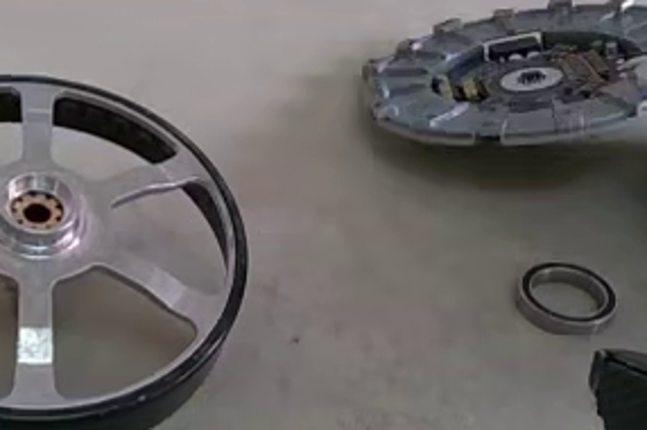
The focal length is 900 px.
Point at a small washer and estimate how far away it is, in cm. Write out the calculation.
Location: (557, 270)
Edges: (516, 298), (614, 298)
Size in the image = 614 - 516 = 98 px
Physical size ≈ 2.1 cm
Distance = focal length * physical size / size in the image = 900 * 2.1 / 98 = 19.3 cm
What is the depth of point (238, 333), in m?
0.17
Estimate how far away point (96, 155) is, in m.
0.20
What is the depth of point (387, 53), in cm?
25.9
